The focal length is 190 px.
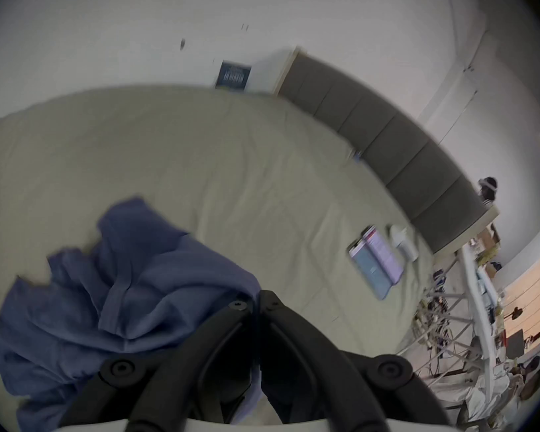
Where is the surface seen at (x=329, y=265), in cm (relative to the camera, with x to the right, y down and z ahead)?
(10.4, 8.6, 31.1)

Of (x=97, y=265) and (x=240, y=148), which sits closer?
(x=97, y=265)

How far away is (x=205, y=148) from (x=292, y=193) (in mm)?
197

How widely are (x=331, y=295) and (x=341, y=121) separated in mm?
717

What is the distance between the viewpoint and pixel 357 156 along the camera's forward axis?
64.1cm

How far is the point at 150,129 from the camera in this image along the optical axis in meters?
0.314

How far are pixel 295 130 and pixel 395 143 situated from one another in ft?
1.269

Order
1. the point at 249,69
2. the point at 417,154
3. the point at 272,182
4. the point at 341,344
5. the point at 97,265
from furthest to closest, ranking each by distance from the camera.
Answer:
the point at 249,69
the point at 417,154
the point at 272,182
the point at 341,344
the point at 97,265

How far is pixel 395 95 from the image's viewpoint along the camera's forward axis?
54.3cm

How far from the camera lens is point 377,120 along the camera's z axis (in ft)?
1.968

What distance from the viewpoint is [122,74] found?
18.57 inches

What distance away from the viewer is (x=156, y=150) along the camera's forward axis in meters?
0.288

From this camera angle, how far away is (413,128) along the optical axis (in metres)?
0.505

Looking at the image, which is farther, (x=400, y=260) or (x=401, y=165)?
(x=401, y=165)

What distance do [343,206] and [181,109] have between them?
0.477 metres

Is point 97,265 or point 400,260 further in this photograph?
point 400,260

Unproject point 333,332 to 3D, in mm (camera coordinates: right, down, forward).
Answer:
(96, 173, 238)

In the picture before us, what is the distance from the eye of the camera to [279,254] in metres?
0.279

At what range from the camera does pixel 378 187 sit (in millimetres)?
593

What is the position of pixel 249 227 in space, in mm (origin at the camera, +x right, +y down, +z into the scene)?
(-31, 18, 283)

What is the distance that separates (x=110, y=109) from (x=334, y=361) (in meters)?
0.573

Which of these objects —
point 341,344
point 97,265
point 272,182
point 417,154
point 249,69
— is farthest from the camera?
point 249,69

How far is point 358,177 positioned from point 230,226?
465 mm
